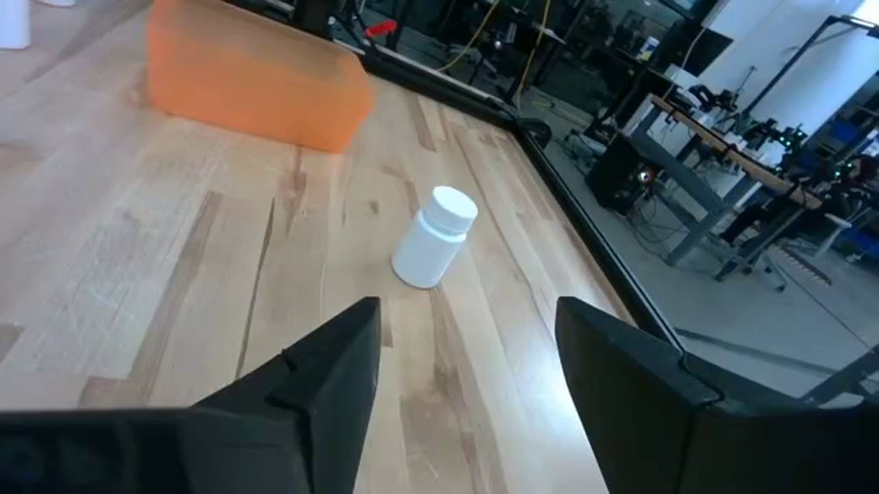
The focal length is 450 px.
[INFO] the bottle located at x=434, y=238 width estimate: 4 cm.
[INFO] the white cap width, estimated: 3 cm.
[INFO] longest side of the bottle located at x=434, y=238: 8 cm.
